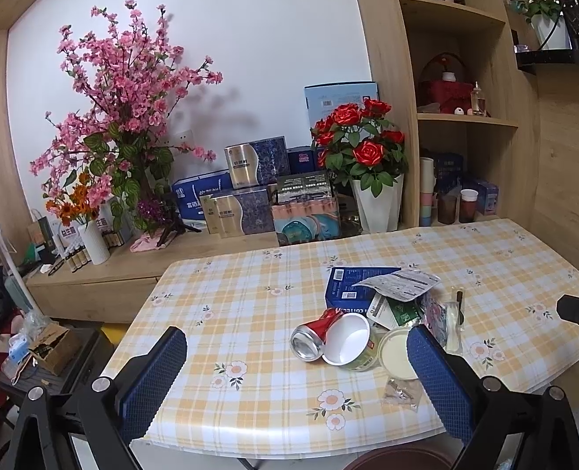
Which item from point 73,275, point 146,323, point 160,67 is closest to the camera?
point 146,323

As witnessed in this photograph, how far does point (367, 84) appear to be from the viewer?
863 millimetres

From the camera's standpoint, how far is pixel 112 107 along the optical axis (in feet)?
2.491

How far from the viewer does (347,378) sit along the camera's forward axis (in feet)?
1.219

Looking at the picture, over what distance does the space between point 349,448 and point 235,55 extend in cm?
123.1

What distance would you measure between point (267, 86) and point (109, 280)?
3.249 feet

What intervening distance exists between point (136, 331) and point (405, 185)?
0.871m

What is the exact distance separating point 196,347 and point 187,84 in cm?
89.1

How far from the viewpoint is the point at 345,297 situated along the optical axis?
1.637ft

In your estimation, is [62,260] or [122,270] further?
[62,260]

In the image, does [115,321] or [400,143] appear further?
[115,321]

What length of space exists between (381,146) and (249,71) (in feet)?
2.094

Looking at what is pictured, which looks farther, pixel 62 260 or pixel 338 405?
pixel 62 260

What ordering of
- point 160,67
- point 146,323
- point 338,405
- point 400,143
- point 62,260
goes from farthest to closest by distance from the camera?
point 62,260
point 160,67
point 400,143
point 146,323
point 338,405

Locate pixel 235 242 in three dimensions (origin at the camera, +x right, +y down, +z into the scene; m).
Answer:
(-0.196, 0.025, 0.970)

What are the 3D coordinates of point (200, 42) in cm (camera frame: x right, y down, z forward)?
(-37.1, -80.8, 87.8)

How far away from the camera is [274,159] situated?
36.39 inches

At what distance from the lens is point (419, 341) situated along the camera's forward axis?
0.096 m

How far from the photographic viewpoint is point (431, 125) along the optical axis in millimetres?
949

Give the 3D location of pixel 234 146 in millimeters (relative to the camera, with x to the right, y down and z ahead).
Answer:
(-193, -310, 905)

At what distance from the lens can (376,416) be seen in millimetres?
301

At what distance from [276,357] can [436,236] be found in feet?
1.910

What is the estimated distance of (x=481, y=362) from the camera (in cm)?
32.7
